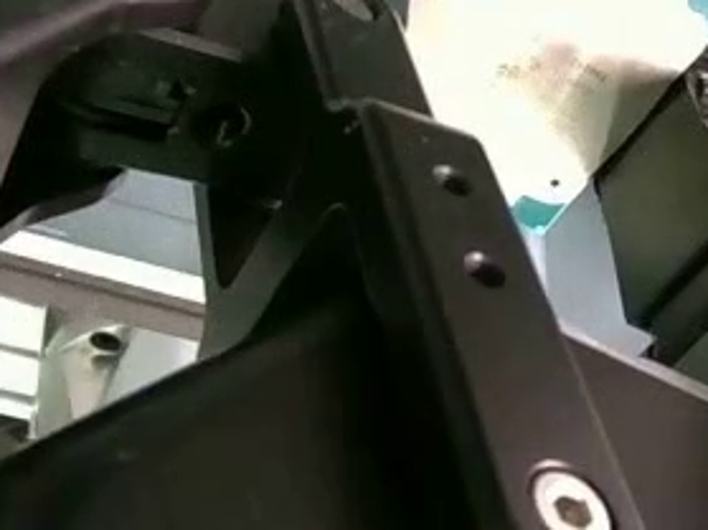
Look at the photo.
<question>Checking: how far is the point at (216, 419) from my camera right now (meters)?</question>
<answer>Close to 0.071 metres.</answer>
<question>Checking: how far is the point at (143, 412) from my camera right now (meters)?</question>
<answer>Close to 0.070 metres.</answer>
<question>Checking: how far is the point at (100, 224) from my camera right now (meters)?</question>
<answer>Close to 0.221 metres.</answer>
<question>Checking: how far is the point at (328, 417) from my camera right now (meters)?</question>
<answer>Close to 0.075 metres.</answer>
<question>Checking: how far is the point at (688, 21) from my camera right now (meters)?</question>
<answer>Close to 0.145 metres.</answer>
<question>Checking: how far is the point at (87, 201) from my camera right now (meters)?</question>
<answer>Close to 0.111 metres.</answer>
